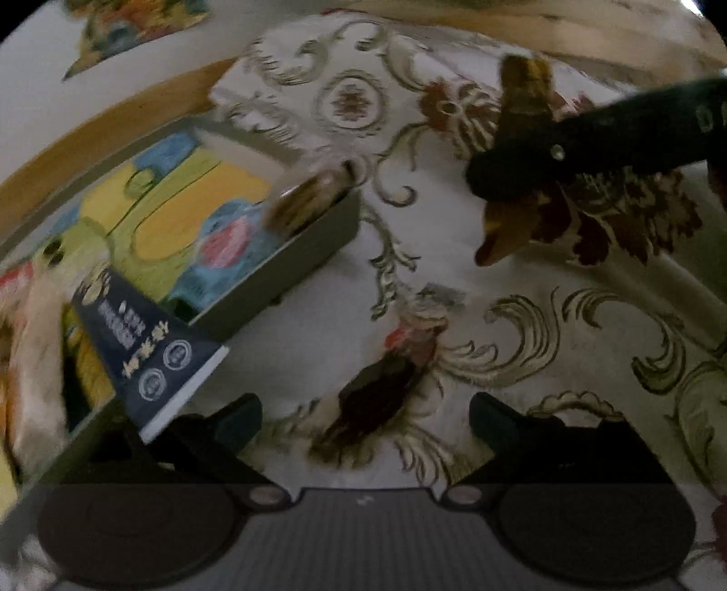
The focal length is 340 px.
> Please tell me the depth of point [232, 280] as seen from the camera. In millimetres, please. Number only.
168
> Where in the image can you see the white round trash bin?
No white round trash bin in view.
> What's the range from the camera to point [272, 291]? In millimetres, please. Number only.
177
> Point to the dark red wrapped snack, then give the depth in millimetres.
[382, 396], 150mm
